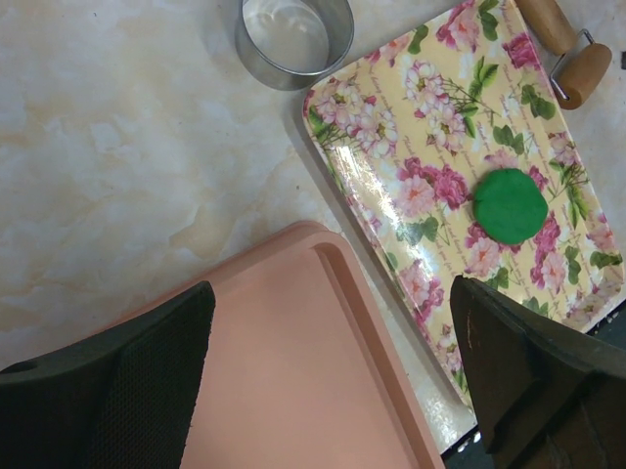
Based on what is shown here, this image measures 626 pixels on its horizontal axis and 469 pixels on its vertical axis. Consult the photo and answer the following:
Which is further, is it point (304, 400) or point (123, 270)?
point (304, 400)

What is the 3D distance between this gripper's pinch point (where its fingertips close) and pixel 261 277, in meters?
0.13

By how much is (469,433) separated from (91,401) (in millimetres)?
348

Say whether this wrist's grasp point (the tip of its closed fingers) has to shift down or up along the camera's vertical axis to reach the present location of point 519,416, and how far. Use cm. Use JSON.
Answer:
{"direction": "down", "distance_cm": 2.2}

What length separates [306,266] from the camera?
27.7 centimetres

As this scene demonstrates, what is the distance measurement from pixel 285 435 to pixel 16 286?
0.589 feet

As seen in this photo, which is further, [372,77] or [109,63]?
[372,77]

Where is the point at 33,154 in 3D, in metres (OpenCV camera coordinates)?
(-0.152, -0.044, 0.239)

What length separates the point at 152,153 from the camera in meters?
0.26

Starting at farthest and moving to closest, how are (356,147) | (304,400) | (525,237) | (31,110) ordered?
(525,237), (356,147), (304,400), (31,110)

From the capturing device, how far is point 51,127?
24.1 centimetres

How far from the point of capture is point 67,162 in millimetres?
244

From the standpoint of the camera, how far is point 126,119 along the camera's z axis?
0.25 metres

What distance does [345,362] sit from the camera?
288 millimetres

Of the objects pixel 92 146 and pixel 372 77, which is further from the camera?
pixel 372 77

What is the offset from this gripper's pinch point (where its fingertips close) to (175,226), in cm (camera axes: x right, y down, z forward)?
(-9.3, -2.4, 11.5)

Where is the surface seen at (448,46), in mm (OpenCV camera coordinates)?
(106, -147, 323)

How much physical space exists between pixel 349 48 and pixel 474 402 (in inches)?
10.02

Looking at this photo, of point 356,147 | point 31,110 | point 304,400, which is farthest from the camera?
point 356,147

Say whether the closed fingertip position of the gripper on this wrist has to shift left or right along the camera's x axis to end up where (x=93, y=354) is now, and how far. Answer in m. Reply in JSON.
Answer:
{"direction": "left", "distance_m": 0.051}

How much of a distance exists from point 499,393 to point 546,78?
0.34 metres

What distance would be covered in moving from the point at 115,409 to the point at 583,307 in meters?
0.42

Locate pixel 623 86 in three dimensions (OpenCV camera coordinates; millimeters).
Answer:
(309, -147, 397)

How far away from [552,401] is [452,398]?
284mm

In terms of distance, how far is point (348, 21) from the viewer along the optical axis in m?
0.28

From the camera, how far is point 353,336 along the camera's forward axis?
0.948 feet

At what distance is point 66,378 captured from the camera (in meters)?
0.07
